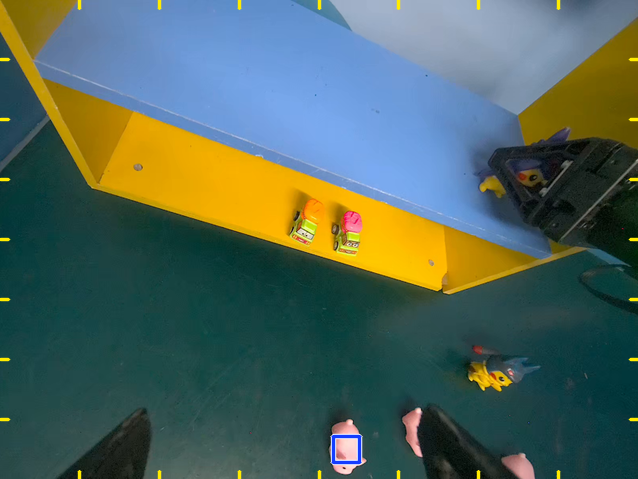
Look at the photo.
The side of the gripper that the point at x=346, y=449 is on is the right.
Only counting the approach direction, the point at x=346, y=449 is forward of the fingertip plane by 10.2 cm.
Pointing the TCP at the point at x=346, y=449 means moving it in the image down.
